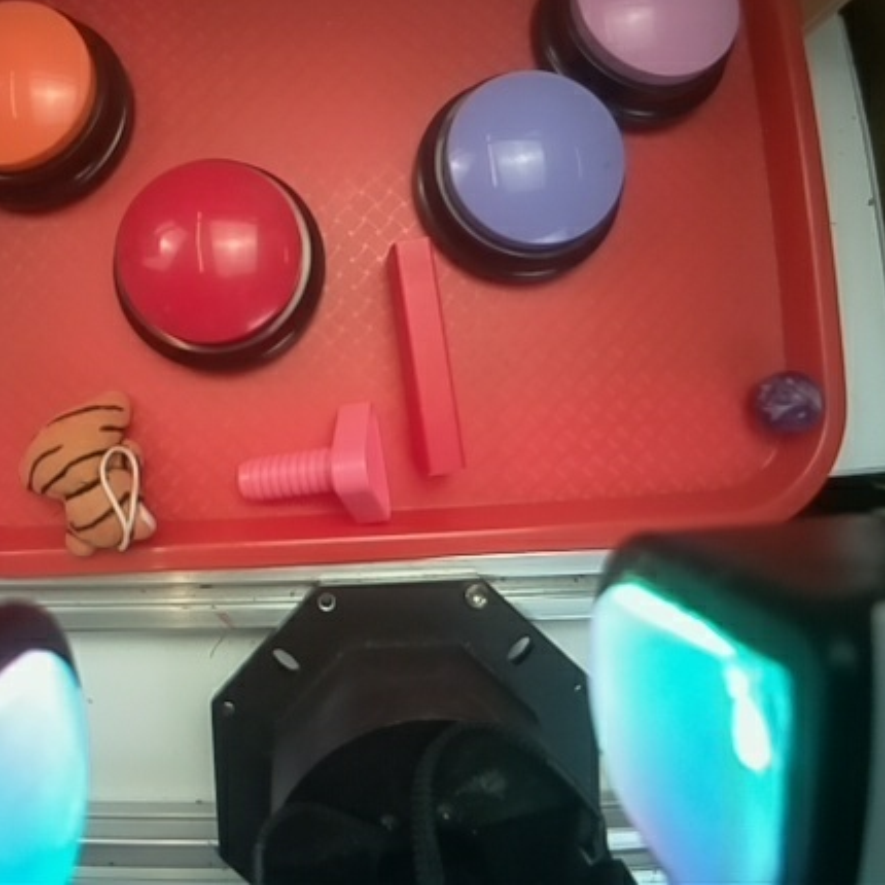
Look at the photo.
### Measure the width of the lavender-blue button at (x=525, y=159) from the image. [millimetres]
about 75 mm

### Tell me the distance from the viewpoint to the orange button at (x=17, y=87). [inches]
about 10.3 in

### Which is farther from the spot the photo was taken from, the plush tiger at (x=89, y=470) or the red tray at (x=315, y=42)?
the red tray

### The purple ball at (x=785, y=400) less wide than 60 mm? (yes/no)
yes

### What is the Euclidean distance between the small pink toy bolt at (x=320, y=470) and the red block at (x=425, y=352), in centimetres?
about 6.1 cm

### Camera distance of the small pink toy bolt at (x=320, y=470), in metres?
about 0.268 m

